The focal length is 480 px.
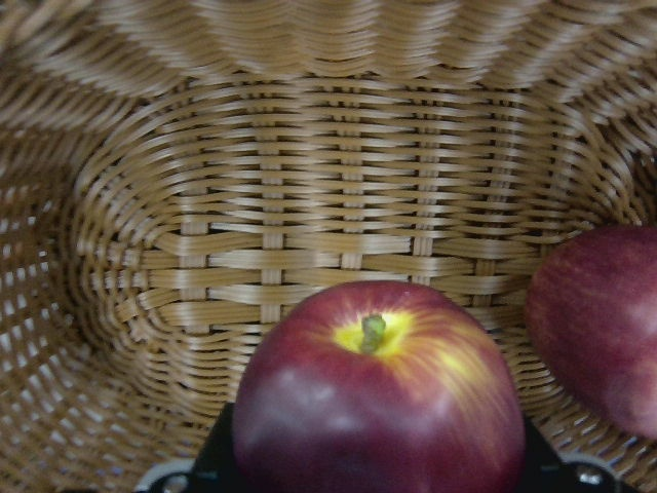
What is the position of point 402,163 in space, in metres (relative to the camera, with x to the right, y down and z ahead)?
(0.031, -0.036, 0.202)

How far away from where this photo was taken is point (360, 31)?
0.540 feet

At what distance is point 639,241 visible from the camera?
178 mm

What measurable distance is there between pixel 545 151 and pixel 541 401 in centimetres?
12.9

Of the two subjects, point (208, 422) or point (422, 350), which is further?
point (208, 422)

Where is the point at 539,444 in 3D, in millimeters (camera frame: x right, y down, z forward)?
(53, 49, 120)

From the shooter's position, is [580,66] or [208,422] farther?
[208,422]

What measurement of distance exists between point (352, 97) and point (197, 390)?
0.149 m

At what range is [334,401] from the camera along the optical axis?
0.347ft

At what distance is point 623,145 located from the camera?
210mm

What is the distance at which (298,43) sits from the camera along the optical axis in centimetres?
17.0

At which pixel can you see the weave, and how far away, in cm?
(268,205), 20.3 cm

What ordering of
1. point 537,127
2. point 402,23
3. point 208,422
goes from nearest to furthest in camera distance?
1. point 402,23
2. point 537,127
3. point 208,422

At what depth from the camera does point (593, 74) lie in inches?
7.07

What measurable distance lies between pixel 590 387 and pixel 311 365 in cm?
12.3

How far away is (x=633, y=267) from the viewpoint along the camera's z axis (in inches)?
6.71

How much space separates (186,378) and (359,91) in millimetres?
148

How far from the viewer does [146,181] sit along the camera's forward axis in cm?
19.7
